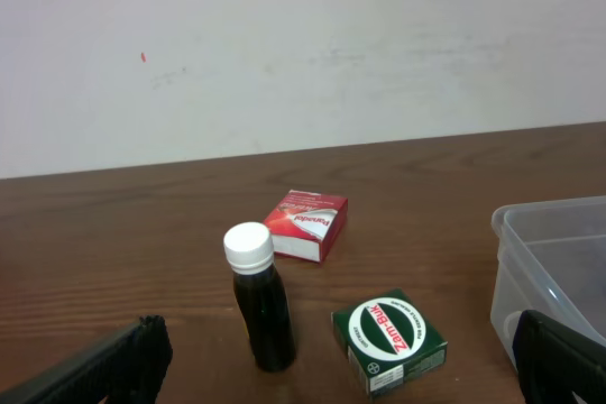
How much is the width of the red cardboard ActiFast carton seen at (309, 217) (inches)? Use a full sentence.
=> The red cardboard ActiFast carton seen at (309, 217) measures 3.1 in across.
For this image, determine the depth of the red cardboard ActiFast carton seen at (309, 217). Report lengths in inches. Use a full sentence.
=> Judging by eye, the red cardboard ActiFast carton seen at (309, 217) is 14.9 in from the camera.
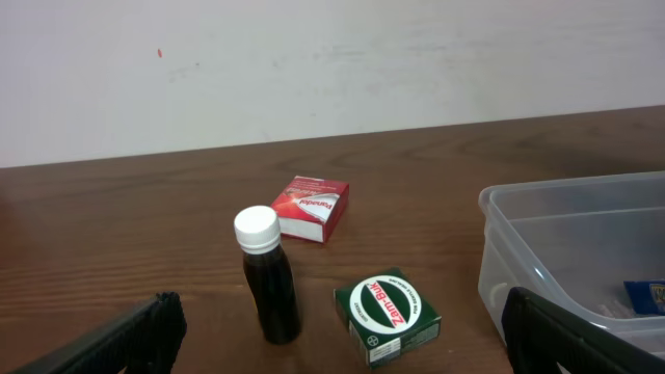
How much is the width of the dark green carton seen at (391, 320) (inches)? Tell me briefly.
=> The dark green carton seen at (391, 320) measures 2.4 in across.
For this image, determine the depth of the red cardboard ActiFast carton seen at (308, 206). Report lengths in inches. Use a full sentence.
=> Judging by eye, the red cardboard ActiFast carton seen at (308, 206) is 14.6 in from the camera.
